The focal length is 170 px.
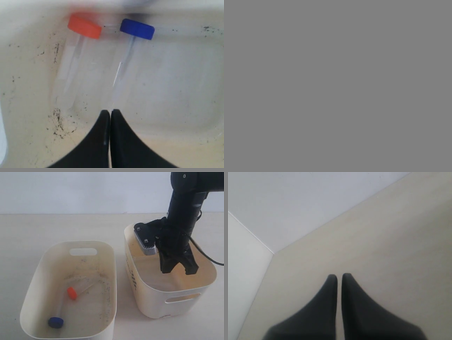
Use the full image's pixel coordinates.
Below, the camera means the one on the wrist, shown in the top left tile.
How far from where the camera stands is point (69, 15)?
7.00 inches

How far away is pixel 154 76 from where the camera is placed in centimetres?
20.2

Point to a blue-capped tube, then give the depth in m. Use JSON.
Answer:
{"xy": [137, 28], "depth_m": 0.164}

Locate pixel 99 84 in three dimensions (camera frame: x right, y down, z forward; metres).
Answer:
(-0.015, 0.010, 0.209)

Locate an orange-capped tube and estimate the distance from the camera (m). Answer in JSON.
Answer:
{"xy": [84, 26], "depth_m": 0.168}

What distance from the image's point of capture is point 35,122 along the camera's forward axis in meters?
0.18

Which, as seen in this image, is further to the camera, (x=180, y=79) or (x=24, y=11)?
(x=180, y=79)

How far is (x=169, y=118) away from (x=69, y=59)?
14.0cm

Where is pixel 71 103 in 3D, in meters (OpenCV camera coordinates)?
(-0.051, 0.035, 0.219)

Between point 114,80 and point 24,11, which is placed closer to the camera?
point 24,11

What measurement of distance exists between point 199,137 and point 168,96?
0.221ft

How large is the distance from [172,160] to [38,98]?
166 millimetres

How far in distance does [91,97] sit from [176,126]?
11.1 centimetres

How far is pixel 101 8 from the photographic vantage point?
0.18m

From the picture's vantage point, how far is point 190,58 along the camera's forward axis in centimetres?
19.4

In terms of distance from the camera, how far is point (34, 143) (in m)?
0.18

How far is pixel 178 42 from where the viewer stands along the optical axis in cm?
19.0

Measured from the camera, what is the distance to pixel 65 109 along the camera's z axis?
221mm
